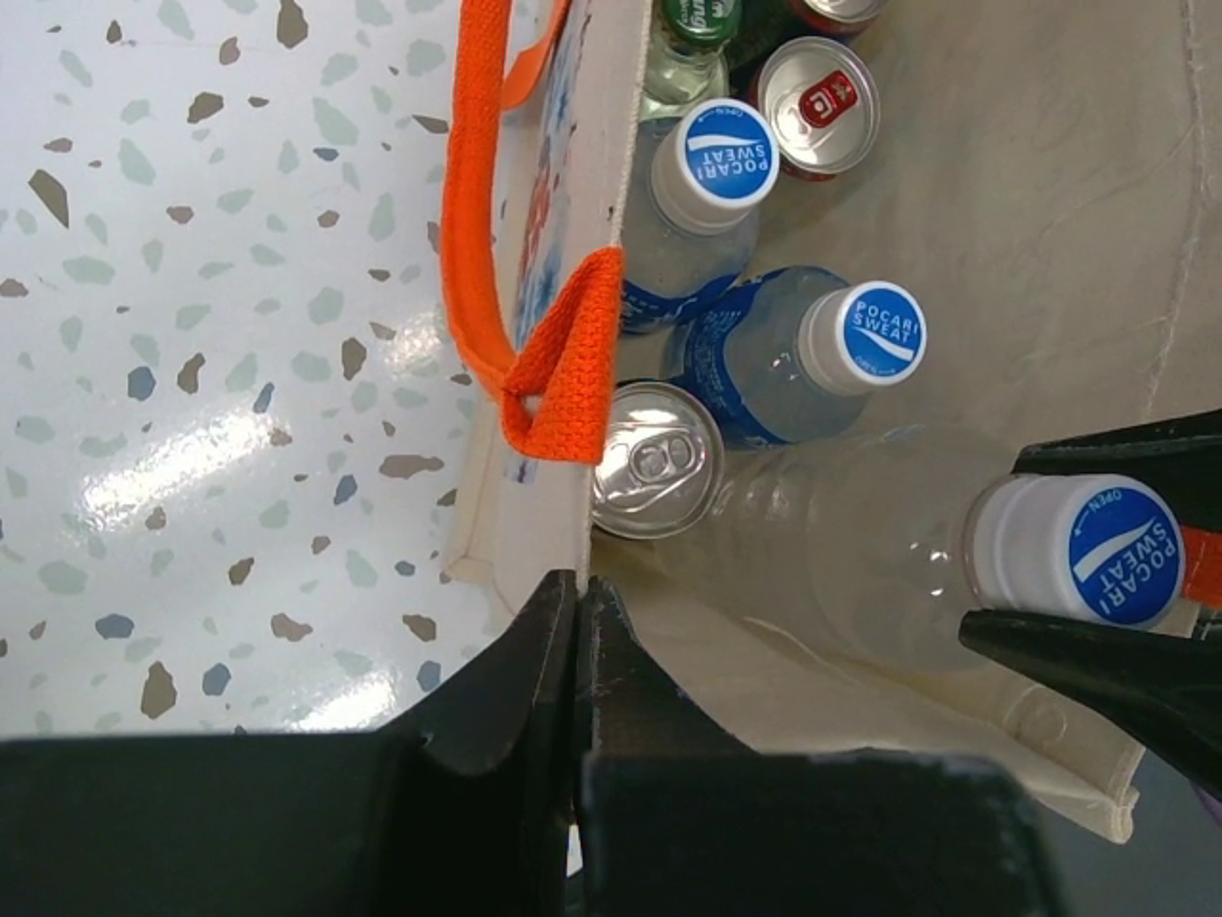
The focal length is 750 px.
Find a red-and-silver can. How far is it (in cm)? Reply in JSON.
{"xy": [816, 94], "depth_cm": 28.2}
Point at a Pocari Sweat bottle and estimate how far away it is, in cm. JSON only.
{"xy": [707, 167], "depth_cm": 19.5}
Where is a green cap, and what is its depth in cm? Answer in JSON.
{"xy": [707, 29], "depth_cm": 23.6}
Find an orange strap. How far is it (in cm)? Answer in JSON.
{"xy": [566, 363], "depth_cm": 13.3}
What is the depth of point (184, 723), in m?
0.353
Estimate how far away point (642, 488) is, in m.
0.252
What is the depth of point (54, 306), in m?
0.336
